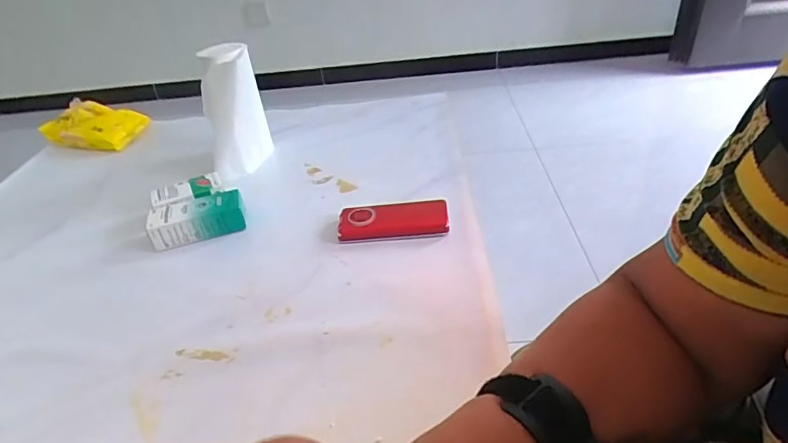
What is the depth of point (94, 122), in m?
0.73
